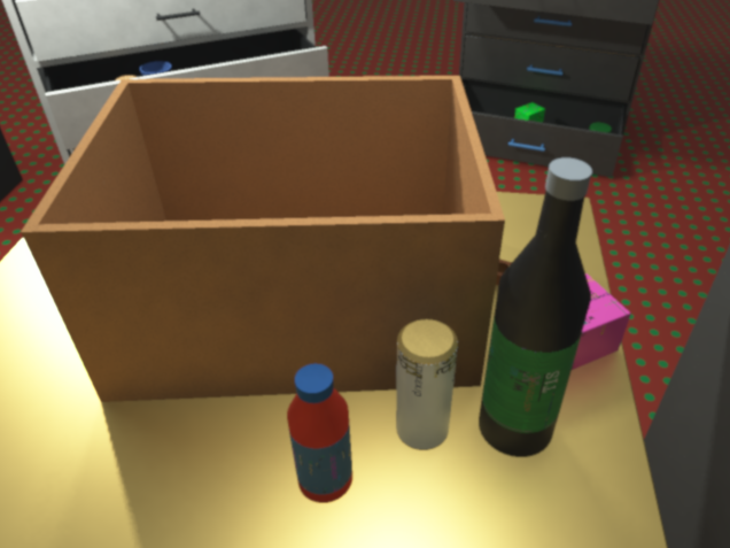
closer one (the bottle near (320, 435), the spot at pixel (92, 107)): the bottle near (320, 435)
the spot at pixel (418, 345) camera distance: 54.4 centimetres
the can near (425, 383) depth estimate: 55.0 centimetres
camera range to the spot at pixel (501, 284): 51.9 centimetres
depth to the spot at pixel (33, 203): 208.9 centimetres
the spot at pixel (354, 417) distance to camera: 65.3 centimetres
